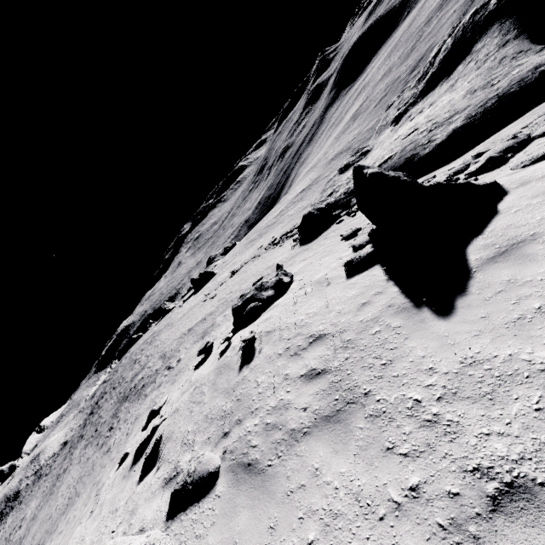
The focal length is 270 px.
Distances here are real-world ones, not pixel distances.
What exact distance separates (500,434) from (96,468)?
800 inches

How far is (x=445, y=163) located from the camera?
15.9 metres

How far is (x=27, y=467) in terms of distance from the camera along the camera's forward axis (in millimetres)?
51875

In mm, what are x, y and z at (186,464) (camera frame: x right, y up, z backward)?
(-1891, -4201, -5961)

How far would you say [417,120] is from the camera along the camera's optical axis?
893 inches

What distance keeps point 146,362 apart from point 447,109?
36.0m

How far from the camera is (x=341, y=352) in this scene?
5.56 m

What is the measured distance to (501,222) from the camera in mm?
6074

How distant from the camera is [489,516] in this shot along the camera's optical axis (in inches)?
99.2

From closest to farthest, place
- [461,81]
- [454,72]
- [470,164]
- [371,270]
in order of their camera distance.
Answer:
[371,270], [470,164], [461,81], [454,72]

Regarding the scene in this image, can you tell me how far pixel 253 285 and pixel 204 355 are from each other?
745cm

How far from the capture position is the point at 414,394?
12.8 feet

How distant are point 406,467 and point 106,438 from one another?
2418 centimetres

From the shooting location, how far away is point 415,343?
463 centimetres

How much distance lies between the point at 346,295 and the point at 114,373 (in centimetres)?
5905

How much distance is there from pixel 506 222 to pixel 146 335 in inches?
2267

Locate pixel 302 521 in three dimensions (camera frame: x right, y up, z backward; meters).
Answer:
(0.38, -3.12, -3.41)

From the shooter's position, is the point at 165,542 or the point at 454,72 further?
the point at 454,72

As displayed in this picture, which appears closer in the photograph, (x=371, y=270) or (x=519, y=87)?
(x=371, y=270)

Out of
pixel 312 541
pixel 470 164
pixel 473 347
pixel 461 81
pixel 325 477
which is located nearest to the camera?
pixel 312 541

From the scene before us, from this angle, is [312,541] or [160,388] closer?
[312,541]

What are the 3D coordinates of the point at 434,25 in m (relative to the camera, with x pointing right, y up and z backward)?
(31.66, 48.28, -53.19)

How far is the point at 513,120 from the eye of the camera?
14227 mm
